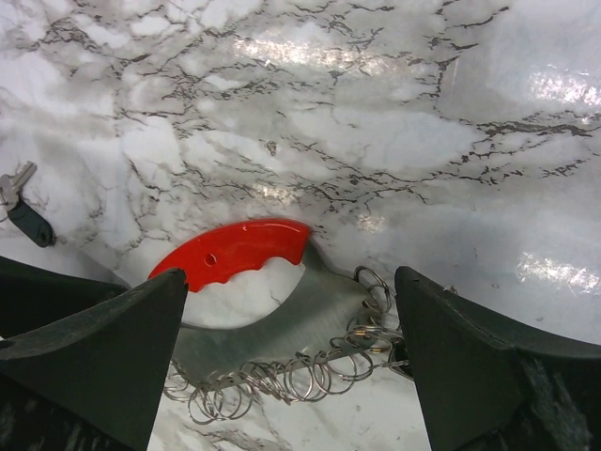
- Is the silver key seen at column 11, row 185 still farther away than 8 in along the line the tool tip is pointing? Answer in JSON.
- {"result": false}
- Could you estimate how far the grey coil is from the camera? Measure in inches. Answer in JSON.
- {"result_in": 8.1}
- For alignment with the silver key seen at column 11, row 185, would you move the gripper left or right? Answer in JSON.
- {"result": "left"}
